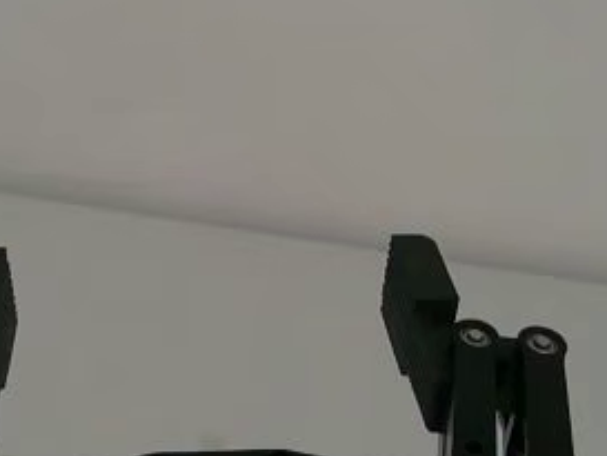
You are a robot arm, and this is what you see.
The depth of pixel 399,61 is 0.380 meters.
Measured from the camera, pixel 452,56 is 0.377 meters away.
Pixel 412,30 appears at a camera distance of 0.372 meters.
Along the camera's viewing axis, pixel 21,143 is 0.427 meters out.
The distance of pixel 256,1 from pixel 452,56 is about 0.086 meters.
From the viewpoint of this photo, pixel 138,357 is 0.330 meters away.
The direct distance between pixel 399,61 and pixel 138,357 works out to 0.166 meters.
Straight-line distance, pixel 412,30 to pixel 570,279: 0.133 meters.
